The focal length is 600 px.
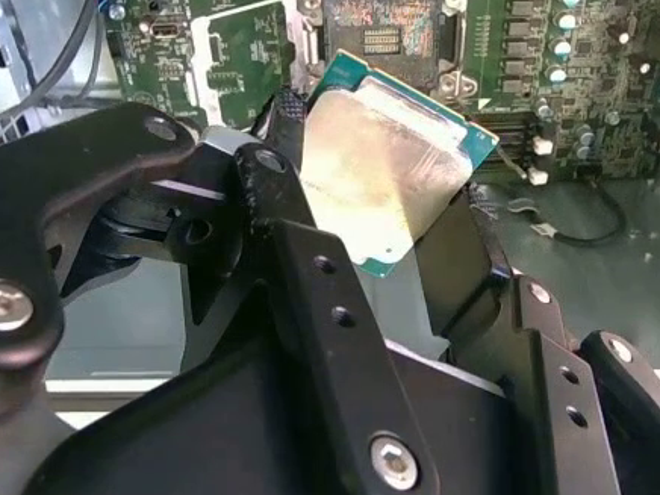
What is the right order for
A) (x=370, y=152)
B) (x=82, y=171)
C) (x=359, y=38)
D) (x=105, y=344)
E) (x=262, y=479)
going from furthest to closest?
(x=359, y=38), (x=105, y=344), (x=370, y=152), (x=82, y=171), (x=262, y=479)

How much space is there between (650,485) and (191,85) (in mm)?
287

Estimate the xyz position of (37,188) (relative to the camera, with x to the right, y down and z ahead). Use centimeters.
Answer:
(-3.8, -0.8, 7.7)

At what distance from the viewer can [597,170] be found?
1.140 feet

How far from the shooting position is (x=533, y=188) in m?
0.354

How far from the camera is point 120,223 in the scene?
100mm

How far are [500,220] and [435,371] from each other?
26.6 cm

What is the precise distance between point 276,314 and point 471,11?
0.258m

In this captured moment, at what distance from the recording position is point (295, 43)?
0.295 meters

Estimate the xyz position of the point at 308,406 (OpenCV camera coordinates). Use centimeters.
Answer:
(-0.2, 1.8, 6.9)

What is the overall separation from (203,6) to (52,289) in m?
0.264

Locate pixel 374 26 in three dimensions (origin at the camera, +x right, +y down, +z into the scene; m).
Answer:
(0.023, -0.111, 0.296)

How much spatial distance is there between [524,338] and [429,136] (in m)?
0.055

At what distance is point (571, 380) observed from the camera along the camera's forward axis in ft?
0.311

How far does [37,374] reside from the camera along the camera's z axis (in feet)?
0.204

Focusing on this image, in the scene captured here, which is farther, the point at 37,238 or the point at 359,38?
the point at 359,38

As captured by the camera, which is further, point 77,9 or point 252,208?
point 77,9

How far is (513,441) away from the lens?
8.4cm

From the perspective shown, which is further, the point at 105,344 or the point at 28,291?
the point at 105,344

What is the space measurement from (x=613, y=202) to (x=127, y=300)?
0.263 metres

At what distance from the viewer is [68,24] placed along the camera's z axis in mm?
316

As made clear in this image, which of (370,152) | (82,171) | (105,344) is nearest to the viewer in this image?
(82,171)

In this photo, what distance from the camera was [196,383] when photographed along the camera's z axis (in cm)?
7.0
